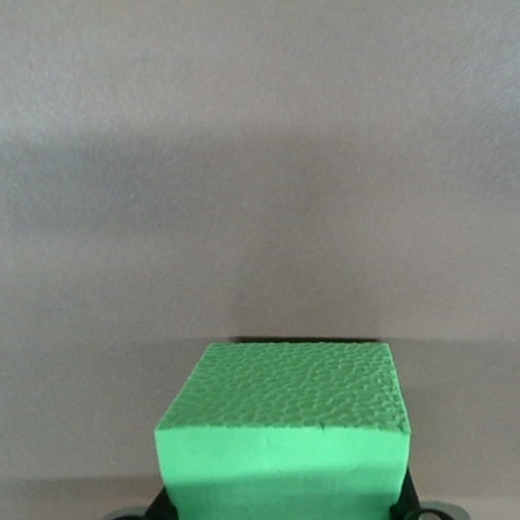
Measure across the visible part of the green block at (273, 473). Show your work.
Actual span ≈ 5.6 cm
Endpoints: (161, 473), (404, 473)
Span in pixels = 404 - 161 = 243 px
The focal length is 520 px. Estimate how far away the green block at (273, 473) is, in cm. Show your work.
Depth = focal length · actual span / span in pixels = 520 · 5.6 / 243 = 12.0 cm
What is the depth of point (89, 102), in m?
0.161
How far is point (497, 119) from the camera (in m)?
0.155
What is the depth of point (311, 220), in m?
0.168
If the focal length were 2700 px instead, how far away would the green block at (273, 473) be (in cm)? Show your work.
Depth = focal length · actual span / span in pixels = 2700 · 5.6 / 243 = 62.2 cm
